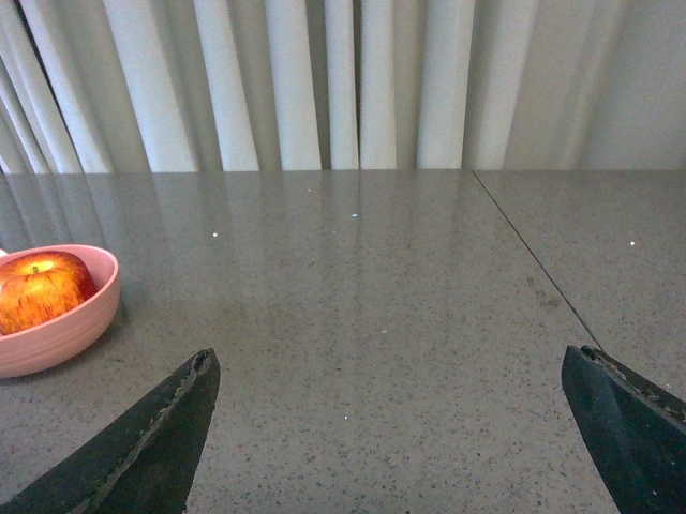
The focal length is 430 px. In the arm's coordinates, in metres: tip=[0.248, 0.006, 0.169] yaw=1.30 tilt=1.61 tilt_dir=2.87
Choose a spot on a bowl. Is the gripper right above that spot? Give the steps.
Bowl: pixel (63, 328)
Spot straight below the gripper: below the image
Offset right in the image ~ -0.208 m
Offset up in the image ~ 0.163 m
Image right, in the arm's axes = (cos(yaw), sin(yaw)) = (cos(1.30), sin(1.30)) = (0.267, 0.964)
Image up, in the arm's axes = (-sin(yaw), cos(yaw)) = (-0.964, 0.267)
Move = offset right * image right + offset up * image up = -0.208 * (0.267, 0.964) + 0.163 * (-0.964, 0.267) = (-0.213, -0.157) m
Target = tip + move = (0.248, 0.006) + (-0.213, -0.157) = (0.035, -0.151) m
Length of the move = sqrt((-0.213)**2 + (-0.157)**2) = 0.265 m
Lined up (within 0.02 m)? 0.265 >= 0.02, so no
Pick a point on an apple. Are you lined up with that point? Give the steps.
Apple: pixel (42, 288)
Spot straight below the gripper: below the image
Offset right in the image ~ -0.242 m
Offset up in the image ~ 0.199 m
Image right, in the arm's axes = (cos(yaw), sin(yaw)) = (cos(1.30), sin(1.30)) = (0.267, 0.964)
Image up, in the arm's axes = (-sin(yaw), cos(yaw)) = (-0.964, 0.267)
Move = offset right * image right + offset up * image up = -0.242 * (0.267, 0.964) + 0.199 * (-0.964, 0.267) = (-0.256, -0.180) m
Target = tip + move = (0.248, 0.006) + (-0.256, -0.180) = (-0.008, -0.174) m
Length of the move = sqrt((-0.256)**2 + (-0.180)**2) = 0.313 m
Lined up (within 0.02 m)? 0.313 >= 0.02, so no
